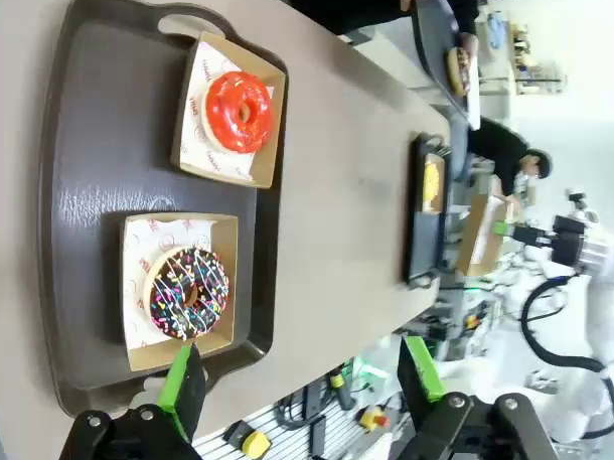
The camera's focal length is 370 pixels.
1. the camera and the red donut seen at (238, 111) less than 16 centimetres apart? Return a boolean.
false
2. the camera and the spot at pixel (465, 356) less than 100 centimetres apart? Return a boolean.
false
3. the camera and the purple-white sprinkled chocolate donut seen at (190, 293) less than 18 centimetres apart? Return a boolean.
false
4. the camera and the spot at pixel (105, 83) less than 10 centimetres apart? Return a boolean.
false
